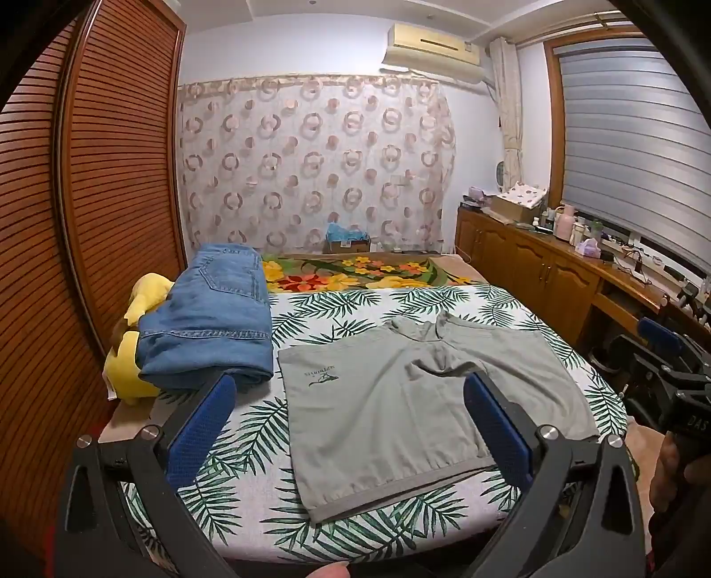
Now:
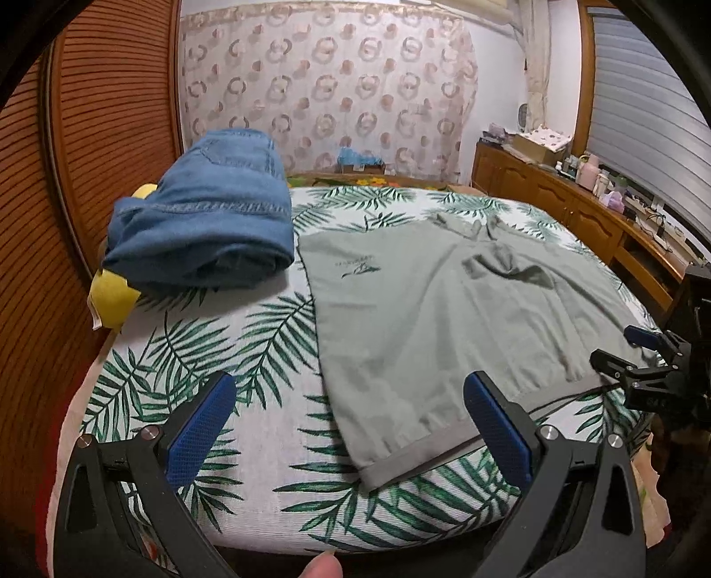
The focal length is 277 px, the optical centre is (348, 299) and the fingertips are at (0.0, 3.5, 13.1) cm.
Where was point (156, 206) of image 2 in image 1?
[172, 333]
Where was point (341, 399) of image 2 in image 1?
[300, 471]
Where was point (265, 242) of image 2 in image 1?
[252, 366]
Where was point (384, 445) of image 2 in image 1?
[323, 498]
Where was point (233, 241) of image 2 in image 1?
[230, 366]
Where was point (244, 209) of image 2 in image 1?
[236, 336]
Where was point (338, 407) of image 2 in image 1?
[298, 475]
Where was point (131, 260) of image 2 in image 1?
[158, 375]
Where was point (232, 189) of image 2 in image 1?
[227, 318]
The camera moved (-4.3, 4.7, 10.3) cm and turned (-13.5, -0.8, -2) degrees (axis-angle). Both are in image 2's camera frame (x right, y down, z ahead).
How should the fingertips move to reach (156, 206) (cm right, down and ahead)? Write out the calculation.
Same point in image 1: (172, 333)
Lens distortion: too large to triangulate
Depth by eye ≈ 19.4 cm
Right of the camera ≈ -17.4 cm
Down from the camera ≈ -8.4 cm
From the fingertips = (right, down, depth) - fingertips = (-17.4, -8.4, 19.4) - (0.0, 3.5, 13.1) = (-17.4, -11.9, 6.3) cm
If I closed now, would that point be between the fingertips? no
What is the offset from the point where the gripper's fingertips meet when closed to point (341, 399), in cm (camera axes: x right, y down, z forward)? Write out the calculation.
Same point in image 1: (300, 471)
Lens distortion: too large to triangulate
Depth by eye ≈ 16.1 cm
Right of the camera ≈ -0.4 cm
Down from the camera ≈ 6.1 cm
From the fingertips = (right, down, depth) - fingertips = (-0.4, 6.1, 16.1) - (0.0, 3.5, 13.1) = (-0.4, 2.6, 3.0) cm
If I closed now, would that point be between the fingertips? no
